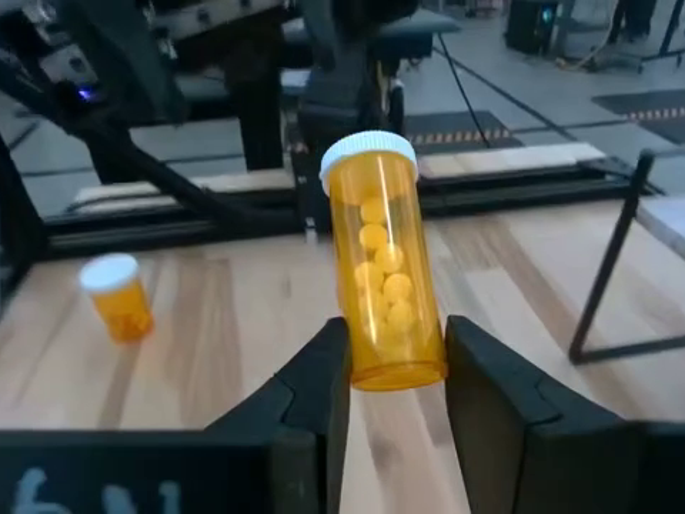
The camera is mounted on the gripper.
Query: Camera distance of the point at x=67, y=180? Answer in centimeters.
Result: 264.7 centimeters or so.
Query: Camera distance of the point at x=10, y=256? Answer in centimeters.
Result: 49.2 centimeters or so.
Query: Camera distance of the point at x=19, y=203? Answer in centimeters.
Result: 47.2 centimeters or so.
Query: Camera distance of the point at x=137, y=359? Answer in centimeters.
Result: 39.1 centimeters or so.
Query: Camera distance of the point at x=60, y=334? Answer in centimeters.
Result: 41.9 centimeters or so.
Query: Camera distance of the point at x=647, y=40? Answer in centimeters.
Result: 421.6 centimeters or so.
